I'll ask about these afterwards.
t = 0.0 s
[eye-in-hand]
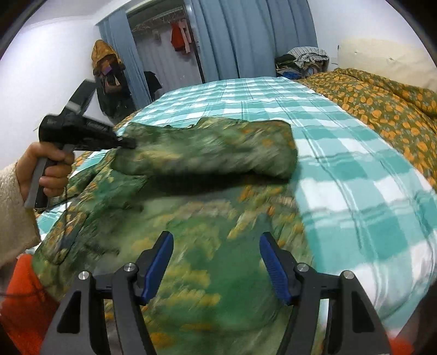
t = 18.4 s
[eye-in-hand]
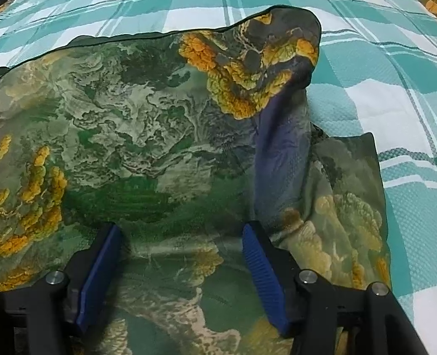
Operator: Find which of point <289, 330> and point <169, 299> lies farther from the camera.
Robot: point <169, 299>
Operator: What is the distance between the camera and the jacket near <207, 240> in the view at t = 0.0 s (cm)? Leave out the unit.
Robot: 18.9
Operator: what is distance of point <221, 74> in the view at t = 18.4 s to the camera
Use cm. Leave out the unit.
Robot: 14.1
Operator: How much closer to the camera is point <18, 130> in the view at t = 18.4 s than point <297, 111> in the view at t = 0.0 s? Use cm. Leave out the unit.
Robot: 44.9
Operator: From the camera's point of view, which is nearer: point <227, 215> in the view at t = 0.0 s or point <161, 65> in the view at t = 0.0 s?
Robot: point <227, 215> in the view at t = 0.0 s
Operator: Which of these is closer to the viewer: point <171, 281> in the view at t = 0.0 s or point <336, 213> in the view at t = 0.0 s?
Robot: point <171, 281> in the view at t = 0.0 s
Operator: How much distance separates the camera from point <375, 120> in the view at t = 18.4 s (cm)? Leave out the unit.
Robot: 17.3
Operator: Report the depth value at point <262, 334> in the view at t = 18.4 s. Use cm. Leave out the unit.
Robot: 8.0
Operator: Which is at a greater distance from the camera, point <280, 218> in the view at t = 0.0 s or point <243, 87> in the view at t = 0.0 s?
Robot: point <243, 87> in the view at t = 0.0 s
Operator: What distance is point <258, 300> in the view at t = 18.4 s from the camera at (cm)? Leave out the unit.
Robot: 9.1
